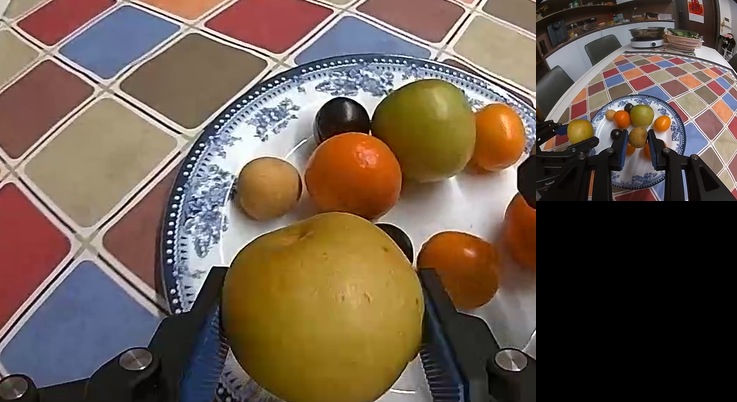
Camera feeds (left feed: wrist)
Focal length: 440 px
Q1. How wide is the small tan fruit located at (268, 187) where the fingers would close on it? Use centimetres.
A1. 2.9 centimetres.

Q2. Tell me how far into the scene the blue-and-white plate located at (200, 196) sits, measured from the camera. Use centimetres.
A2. 18.5 centimetres.

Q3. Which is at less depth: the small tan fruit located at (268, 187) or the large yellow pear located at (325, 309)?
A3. The large yellow pear.

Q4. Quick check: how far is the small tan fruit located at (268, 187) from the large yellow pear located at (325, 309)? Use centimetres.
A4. 10.0 centimetres.

